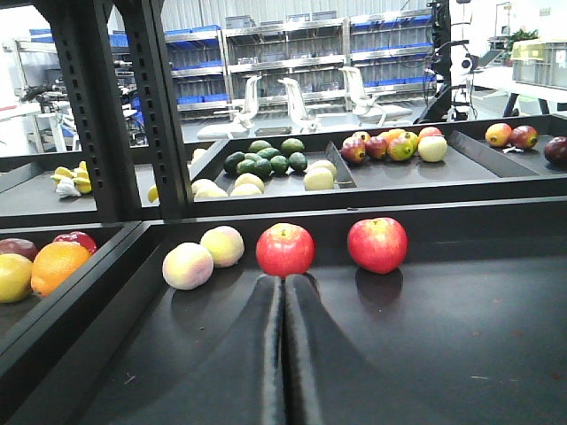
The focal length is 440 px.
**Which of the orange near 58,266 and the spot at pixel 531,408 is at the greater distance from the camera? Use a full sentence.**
Ranking the orange near 58,266 and the spot at pixel 531,408 by depth, the farther comes out as the orange near 58,266.

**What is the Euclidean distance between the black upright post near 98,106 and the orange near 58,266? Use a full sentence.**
Measured point to point, the black upright post near 98,106 and the orange near 58,266 are 31.4 centimetres apart.

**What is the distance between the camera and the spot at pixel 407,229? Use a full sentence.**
In camera coordinates, the spot at pixel 407,229 has a depth of 81.8 centimetres.

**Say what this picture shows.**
It shows a gripper's view over dark display bins of colorful fruit and produce, with chairs and shelves in the background.

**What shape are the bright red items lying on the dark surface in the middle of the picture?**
Round, roughly ball-shaped

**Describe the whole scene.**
A dark, tray-like surface with a few round fruits along its far side fills the front of the view, and a dark gripper part reaches in from the bottom. Behind it are more dark bins holding green, yellow and red produce, with two black upright posts on the left. In the background there are white chairs and metal shelving in a bright room.

